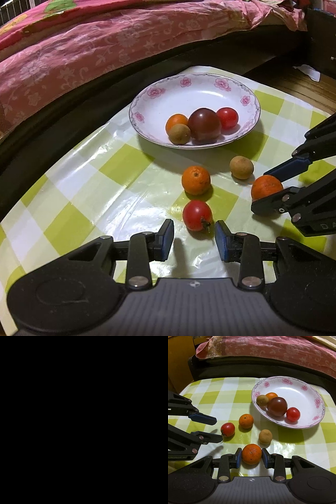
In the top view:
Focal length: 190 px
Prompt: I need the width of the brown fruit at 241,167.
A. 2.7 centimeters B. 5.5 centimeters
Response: A

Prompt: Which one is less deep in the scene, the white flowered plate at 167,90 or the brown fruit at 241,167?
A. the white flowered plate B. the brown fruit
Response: B

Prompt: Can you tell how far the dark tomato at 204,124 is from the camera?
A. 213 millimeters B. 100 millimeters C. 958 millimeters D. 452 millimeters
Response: A

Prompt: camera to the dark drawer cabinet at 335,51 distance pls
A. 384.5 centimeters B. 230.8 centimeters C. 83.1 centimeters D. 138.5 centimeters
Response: C

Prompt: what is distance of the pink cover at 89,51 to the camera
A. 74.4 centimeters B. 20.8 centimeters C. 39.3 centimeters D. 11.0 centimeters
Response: B

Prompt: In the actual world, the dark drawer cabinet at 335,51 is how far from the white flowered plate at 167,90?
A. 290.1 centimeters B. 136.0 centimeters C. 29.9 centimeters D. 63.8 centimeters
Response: B

